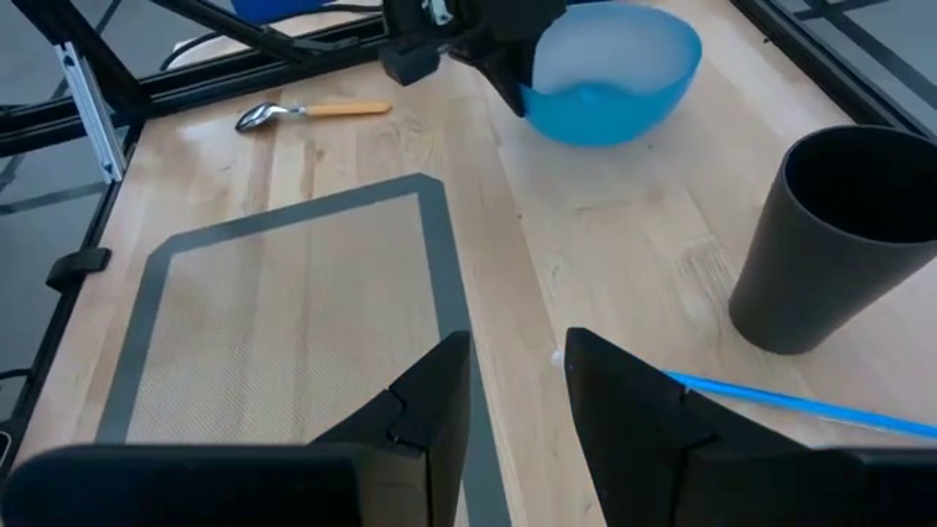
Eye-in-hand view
Q: What's the straight-line gap from fingertip to the black cup?
A: 18.3 cm.
Q: In the camera on the hand, the blue utensil is how much up or down from the gripper center line?
A: Down: 12.2 cm.
Q: do i go right to grab the blue utensil?
A: Yes.
Q: Would a 6 cm advance of the TCP along its approach vector fall short of the blue utensil?
A: Yes.
